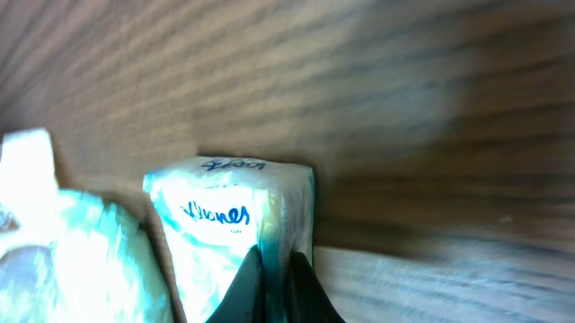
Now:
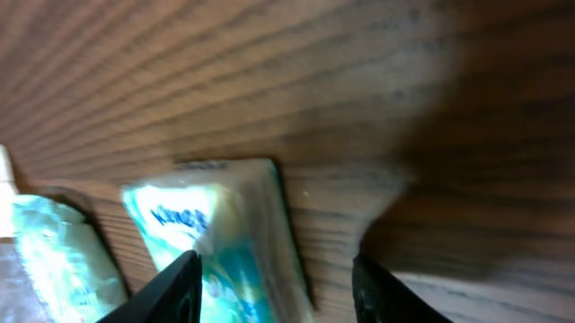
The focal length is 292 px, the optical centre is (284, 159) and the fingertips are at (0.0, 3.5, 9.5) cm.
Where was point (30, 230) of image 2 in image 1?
[74, 231]
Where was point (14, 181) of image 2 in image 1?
[55, 173]
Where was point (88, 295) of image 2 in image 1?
[135, 316]
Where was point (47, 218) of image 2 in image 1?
[95, 219]
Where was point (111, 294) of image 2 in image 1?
[160, 315]
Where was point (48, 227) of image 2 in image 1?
[96, 230]
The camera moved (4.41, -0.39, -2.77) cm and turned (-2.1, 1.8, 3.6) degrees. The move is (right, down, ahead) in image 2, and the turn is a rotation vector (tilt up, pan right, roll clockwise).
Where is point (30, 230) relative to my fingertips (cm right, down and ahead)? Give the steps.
Same point in image 1: (74, 231)
Lens distortion: small
Corrected for the turn = (74, 231) rotated by (2.1, -1.8, -3.6) degrees = (67, 235)
Parallax in x = 67 - 30 = 37 px
Pixels from centre = 67 - 284 = -217 px
Depth = (focal length · move right - pixels from centre · move ahead) / parallax = (292 · 4.41 - (-217) · (-2.77)) / 37 = (1287.72 - 601.09) / 37 = 686.63 / 37 = 18.6 cm
Right of the camera ≈ -16.4 cm
Down from the camera ≈ 4.5 cm
From the fingertips = (right, down, depth) - fingertips = (-16.4, 4.5, 18.6) - (0.0, 3.5, 9.5) = (-16.4, 1.0, 9.1) cm
Is that point where the fingertips would close? no
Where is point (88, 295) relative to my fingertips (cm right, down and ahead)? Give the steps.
Same point in image 1: (135, 316)
Lens distortion: small
Corrected for the turn = (135, 316) rotated by (2.1, -1.8, -3.6) degrees = (136, 314)
Parallax in x = 136 - 88 = 48 px
Pixels from centre = 136 - 284 = -148 px
Depth = (focal length · move right - pixels from centre · move ahead) / parallax = (292 · 4.41 - (-148) · (-2.77)) / 48 = (1287.72 - 409.96) / 48 = 877.76 / 48 = 18.3 cm
Right of the camera ≈ -12.5 cm
Down from the camera ≈ 8.6 cm
From the fingertips = (right, down, depth) - fingertips = (-12.5, 8.6, 18.3) - (0.0, 3.5, 9.5) = (-12.5, 5.1, 8.8) cm
Is that point where the fingertips would close? no
